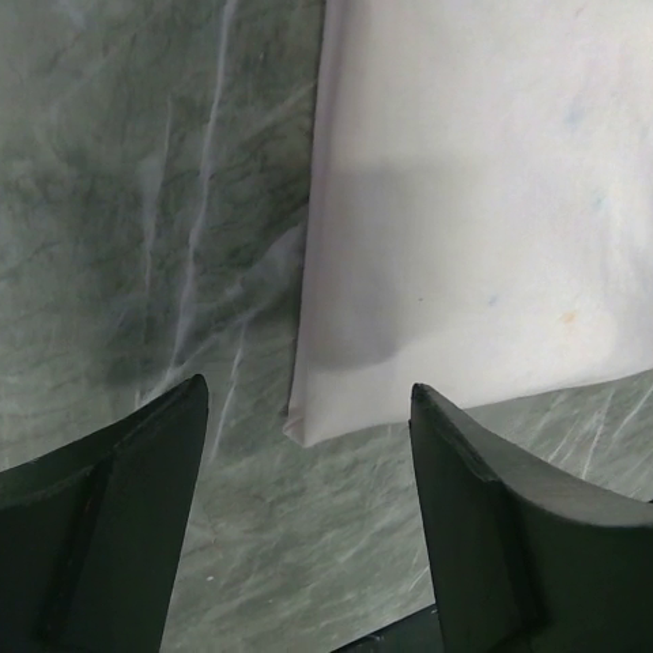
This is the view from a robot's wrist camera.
Tell me if the cloth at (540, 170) is further right than the fingers.
Answer: yes
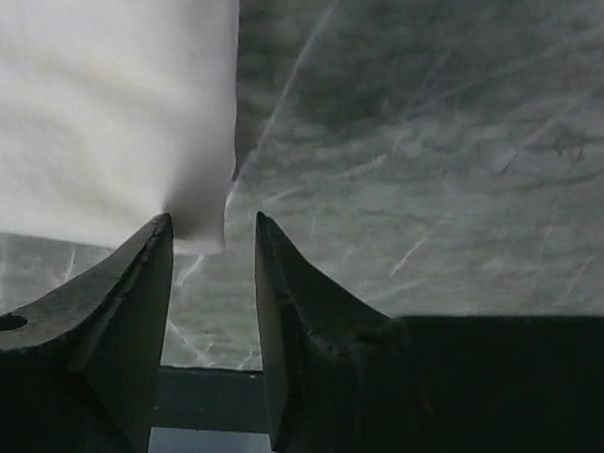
Tell me if the cloth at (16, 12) is further right than the fingers.
Answer: no
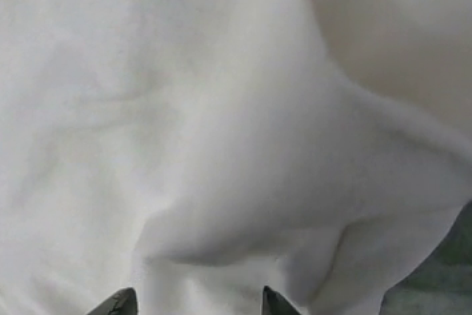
Tell me if the cloth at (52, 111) is further right than the fingers.
Answer: no
